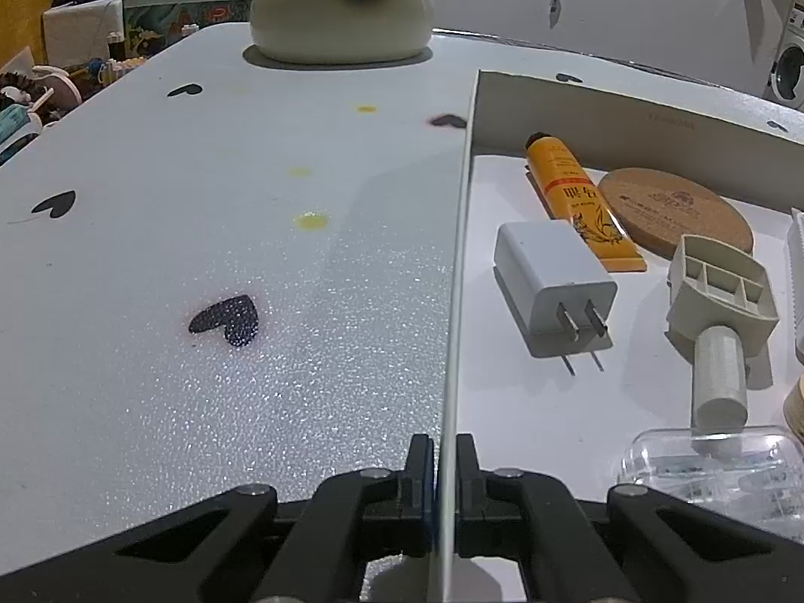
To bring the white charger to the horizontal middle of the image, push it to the left.
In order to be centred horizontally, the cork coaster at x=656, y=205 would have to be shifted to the left.
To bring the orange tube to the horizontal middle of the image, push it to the left.
